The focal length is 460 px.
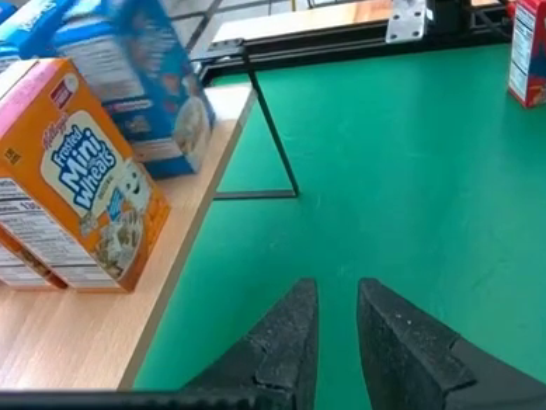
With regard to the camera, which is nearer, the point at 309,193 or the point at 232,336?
the point at 232,336

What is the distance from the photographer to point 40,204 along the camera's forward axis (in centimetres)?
22.6

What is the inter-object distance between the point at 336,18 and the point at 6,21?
0.540m

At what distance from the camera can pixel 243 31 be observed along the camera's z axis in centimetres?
80.2

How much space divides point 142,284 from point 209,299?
0.169 m

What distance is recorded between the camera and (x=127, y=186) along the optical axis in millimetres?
282

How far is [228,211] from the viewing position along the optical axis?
523 mm

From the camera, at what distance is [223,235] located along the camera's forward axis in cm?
50.1

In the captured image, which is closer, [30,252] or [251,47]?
[30,252]

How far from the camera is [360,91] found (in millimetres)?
598

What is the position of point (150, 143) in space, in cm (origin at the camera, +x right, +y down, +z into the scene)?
(-8.3, -4.1, 31.5)

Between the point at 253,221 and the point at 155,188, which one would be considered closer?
the point at 155,188

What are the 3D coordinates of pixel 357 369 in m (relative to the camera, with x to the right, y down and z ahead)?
(0.067, 0.132, 0.356)

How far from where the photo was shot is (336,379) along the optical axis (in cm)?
35.6

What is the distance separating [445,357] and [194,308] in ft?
1.326

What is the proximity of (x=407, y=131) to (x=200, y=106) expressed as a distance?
10.76 inches

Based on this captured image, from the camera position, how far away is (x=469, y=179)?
449 millimetres

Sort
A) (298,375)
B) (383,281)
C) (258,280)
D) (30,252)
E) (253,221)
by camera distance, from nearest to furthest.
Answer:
(298,375) → (30,252) → (383,281) → (258,280) → (253,221)

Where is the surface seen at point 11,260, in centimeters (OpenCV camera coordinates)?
(-15.7, 3.4, 28.0)

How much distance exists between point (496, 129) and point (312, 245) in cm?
23.8

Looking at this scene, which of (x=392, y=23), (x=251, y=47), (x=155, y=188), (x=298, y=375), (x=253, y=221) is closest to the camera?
(x=298, y=375)

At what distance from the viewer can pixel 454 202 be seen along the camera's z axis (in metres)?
0.436

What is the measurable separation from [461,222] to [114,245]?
0.309m
